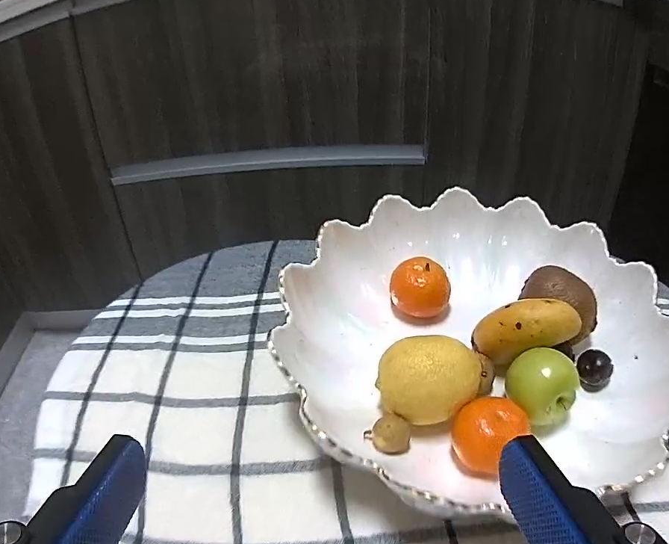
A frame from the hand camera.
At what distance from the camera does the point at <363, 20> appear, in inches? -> 25.1 inches
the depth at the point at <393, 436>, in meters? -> 0.242 meters
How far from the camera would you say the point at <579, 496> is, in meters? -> 0.076 meters
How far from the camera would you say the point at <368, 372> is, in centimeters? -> 30.5 centimeters
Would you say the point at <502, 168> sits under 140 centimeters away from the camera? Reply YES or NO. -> YES
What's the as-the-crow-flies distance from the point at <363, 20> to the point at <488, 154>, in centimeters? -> 32.0 centimeters
